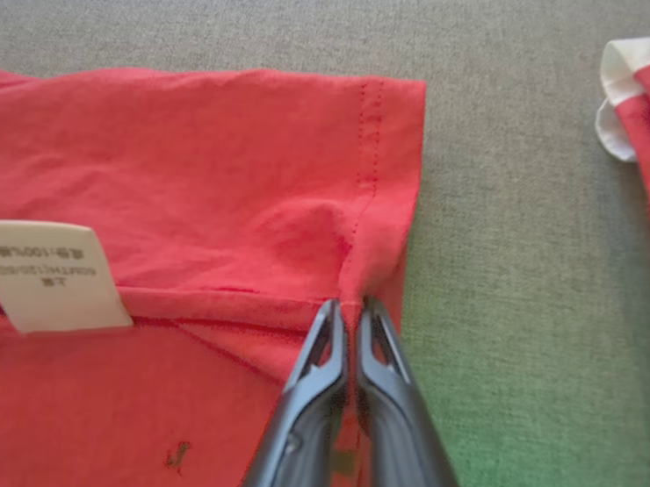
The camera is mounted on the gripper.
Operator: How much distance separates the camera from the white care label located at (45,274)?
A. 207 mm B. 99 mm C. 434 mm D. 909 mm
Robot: B
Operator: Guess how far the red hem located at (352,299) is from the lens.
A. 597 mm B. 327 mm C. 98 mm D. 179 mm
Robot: C
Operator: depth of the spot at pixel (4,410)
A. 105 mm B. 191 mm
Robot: A
